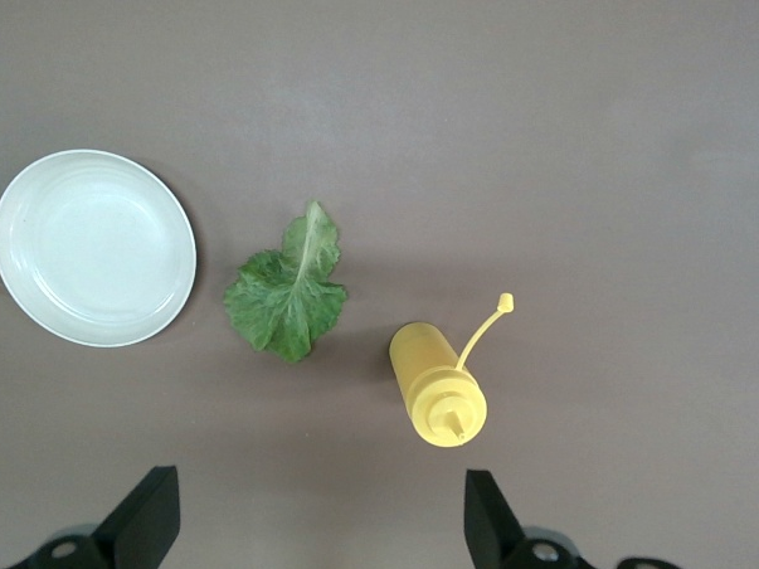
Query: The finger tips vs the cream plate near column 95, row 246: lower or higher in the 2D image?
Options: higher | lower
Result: lower
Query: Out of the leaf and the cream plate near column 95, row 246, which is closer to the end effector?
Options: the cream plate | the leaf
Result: the leaf
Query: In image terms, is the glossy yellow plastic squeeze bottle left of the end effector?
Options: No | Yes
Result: No
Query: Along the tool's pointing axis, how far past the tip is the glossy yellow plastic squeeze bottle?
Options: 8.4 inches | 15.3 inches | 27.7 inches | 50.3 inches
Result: 8.4 inches
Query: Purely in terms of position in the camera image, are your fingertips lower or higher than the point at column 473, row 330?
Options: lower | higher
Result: lower
